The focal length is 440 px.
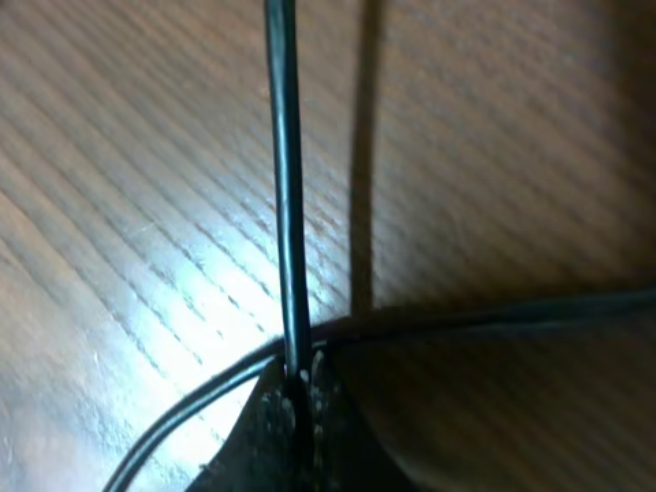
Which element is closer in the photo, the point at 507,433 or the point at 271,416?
the point at 271,416

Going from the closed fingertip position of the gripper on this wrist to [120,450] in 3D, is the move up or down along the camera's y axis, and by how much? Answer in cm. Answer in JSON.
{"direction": "down", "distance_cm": 1.9}

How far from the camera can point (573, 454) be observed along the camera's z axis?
0.296 feet

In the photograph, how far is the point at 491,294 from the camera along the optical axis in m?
0.090

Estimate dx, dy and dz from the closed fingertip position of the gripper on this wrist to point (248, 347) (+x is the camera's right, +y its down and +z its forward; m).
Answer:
(-0.010, -0.011, 0.007)

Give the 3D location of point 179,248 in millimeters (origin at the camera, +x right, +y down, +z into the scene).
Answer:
(-35, 0, 102)

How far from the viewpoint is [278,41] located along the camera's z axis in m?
0.089

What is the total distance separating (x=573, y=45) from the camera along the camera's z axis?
83 mm

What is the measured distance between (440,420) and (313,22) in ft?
0.284

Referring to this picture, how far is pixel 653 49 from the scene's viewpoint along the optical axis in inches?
3.20

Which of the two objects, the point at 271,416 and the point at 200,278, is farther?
the point at 200,278

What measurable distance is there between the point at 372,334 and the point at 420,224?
0.025 metres

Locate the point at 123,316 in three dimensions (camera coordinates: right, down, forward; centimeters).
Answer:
(-5.1, 1.8, 10.7)

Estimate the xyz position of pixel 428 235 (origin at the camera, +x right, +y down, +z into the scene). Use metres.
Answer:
(0.020, -0.002, 0.091)

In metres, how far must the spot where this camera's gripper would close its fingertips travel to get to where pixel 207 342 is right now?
0.025

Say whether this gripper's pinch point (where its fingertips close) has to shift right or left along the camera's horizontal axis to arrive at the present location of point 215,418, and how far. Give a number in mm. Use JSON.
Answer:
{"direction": "left", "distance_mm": 19}

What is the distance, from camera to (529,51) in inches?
3.34

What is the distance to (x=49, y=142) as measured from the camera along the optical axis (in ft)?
0.349

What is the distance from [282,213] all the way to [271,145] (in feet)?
0.053

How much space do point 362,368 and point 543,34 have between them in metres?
0.073

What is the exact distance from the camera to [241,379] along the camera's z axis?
102 millimetres

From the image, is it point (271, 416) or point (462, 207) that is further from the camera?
point (462, 207)

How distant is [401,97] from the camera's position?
3.53 inches

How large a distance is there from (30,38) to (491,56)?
108mm

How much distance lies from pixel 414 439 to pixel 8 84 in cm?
13.1
